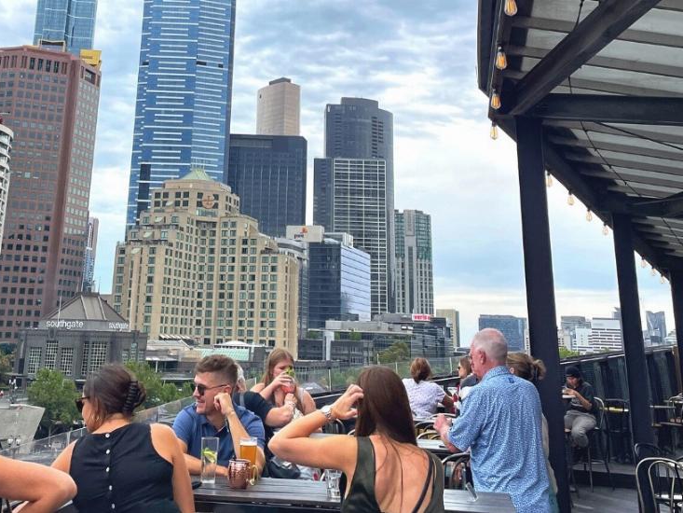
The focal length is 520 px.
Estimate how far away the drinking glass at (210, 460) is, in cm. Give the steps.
Edge pixels: (210, 436), (209, 484)
Real span ≈ 26.5 cm
Span in pixels = √((210 - 209)² + (484 - 436)²) = 48 px
Depth = focal length · real span / span in pixels = 520 · 26.5 / 48 = 287.1 cm
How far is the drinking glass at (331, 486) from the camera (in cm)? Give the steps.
Edge pixels: (332, 469), (332, 499)
Real span ≈ 15.1 cm
Span in pixels = 499 - 469 = 30 px
Depth = focal length · real span / span in pixels = 520 · 15.1 / 30 = 261.7 cm
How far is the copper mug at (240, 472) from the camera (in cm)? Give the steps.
Edge pixels: (239, 458), (239, 489)
Real span ≈ 16.3 cm
Span in pixels = 489 - 458 = 31 px
Depth = focal length · real span / span in pixels = 520 · 16.3 / 31 = 273.4 cm
